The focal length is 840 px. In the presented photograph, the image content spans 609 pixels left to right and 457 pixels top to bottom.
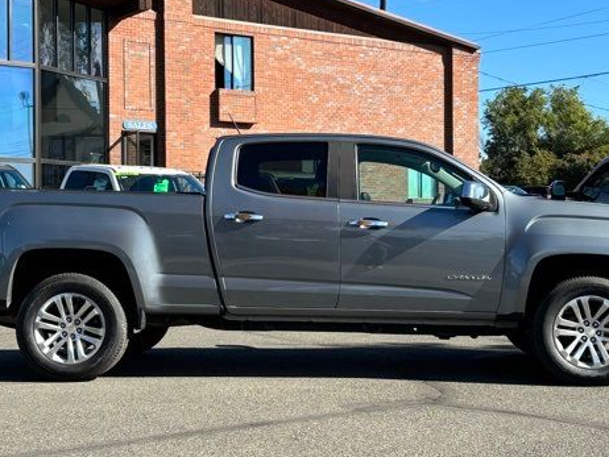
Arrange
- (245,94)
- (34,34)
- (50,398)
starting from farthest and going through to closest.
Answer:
(245,94) → (34,34) → (50,398)

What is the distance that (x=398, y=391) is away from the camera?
640 cm

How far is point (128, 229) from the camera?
6594 mm

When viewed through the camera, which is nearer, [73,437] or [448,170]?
[73,437]

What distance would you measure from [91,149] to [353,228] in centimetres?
1753

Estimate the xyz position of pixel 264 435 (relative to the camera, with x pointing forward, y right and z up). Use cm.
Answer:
(517, -25, -127)

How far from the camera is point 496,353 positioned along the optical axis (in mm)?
8231

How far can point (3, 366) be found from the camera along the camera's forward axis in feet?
24.6

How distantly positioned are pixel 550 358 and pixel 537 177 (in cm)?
5542

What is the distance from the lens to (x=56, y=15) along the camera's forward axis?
21752 millimetres

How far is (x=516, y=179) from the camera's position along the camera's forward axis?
6576 centimetres

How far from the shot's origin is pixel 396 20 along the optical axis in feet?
91.3

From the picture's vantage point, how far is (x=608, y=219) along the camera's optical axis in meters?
6.56

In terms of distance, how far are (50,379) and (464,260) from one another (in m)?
3.42

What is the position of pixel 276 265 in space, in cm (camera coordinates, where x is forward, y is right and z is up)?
(659, -22, -29)

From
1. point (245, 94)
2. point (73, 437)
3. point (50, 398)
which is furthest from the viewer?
point (245, 94)

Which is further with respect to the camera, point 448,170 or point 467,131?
point 467,131

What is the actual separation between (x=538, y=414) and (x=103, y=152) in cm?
1897

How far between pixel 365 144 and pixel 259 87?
63.4 ft

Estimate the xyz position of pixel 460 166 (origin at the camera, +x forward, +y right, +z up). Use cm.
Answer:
(672, 125, 50)

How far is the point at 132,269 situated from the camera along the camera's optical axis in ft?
21.6

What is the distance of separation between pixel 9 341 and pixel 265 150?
155 inches

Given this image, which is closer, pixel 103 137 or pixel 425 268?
pixel 425 268
